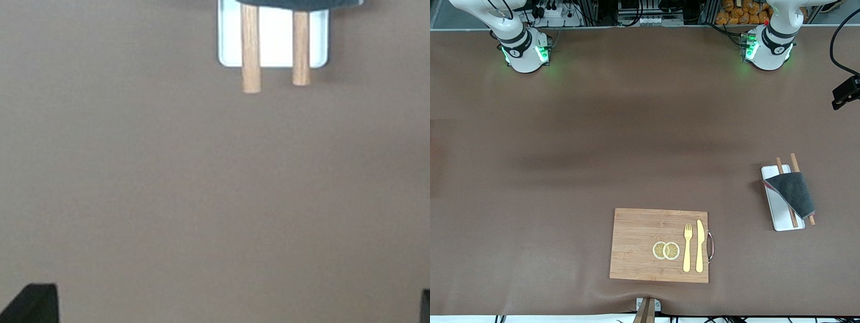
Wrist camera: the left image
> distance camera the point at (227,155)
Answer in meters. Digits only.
0.634
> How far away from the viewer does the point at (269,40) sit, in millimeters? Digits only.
566
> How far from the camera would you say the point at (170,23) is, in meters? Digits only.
0.600
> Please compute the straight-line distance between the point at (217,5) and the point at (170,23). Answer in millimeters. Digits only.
50
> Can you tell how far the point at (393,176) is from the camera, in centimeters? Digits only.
61.7
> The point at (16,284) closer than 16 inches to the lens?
No
